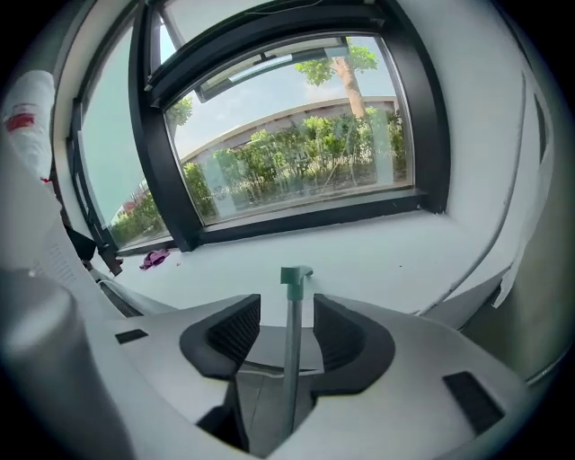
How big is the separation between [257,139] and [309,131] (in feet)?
0.576

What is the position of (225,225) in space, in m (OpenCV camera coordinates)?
(-0.226, 0.000, 0.489)

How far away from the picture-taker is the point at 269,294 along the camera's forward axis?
233 millimetres

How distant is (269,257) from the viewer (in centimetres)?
33.6

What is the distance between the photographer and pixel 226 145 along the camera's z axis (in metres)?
0.427

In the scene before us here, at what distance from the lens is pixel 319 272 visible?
0.818ft

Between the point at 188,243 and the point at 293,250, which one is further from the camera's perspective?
the point at 188,243

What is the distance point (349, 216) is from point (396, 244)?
0.158 m

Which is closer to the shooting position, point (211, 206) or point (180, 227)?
point (180, 227)

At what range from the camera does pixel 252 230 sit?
0.450m

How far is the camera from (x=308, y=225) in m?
0.411

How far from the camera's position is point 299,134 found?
1.270 ft

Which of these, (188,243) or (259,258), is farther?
(188,243)

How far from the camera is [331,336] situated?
7.6 centimetres

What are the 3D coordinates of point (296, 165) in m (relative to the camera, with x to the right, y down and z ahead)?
(0.036, -0.206, 0.438)

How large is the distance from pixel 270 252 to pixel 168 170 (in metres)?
0.520

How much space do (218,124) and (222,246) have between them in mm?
447
